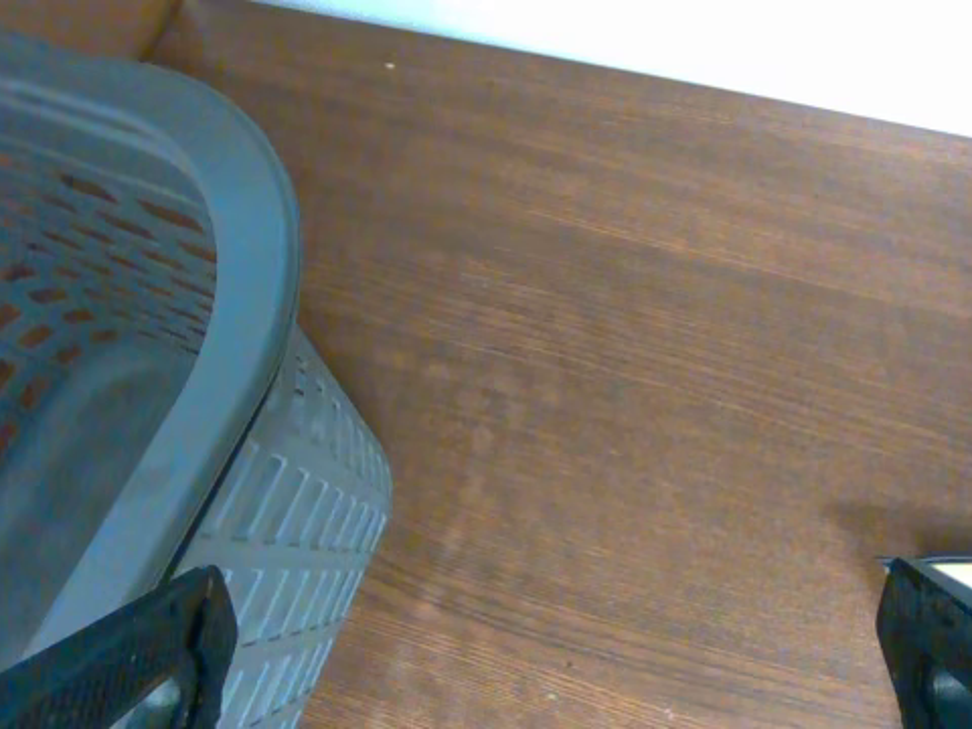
### What side-to-side motion aligns the claw with the grey perforated plastic basket at pixel (96, 304) in centimeters? Reply in plain English.
In the left-right direction, the grey perforated plastic basket at pixel (96, 304) is displaced from the claw by 26.8 centimetres to the left.

### Tell me whether the jaws would still fall short of the grey perforated plastic basket at pixel (96, 304) once pushed 13 centimetres along their axis.
Yes

